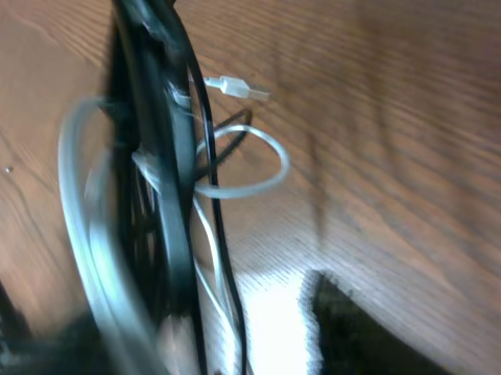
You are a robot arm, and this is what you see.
the white plug distance (gripper tips) = 261 mm
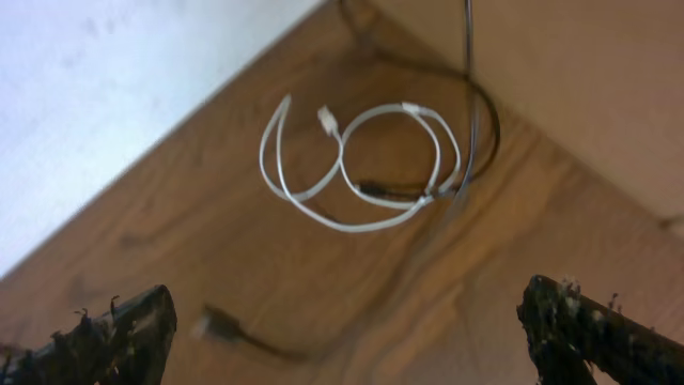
the small white plug located at 328,122 distance (gripper tips) = 299 mm
